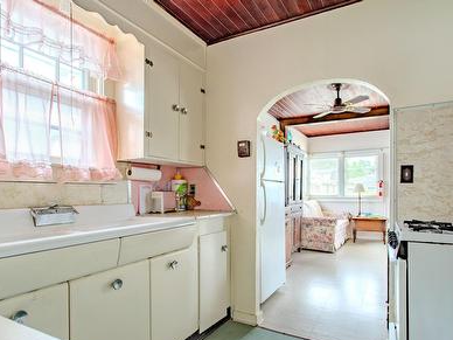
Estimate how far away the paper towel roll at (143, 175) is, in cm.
234.4
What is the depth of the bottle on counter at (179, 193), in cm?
277.9
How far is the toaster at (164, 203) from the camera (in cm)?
254.1
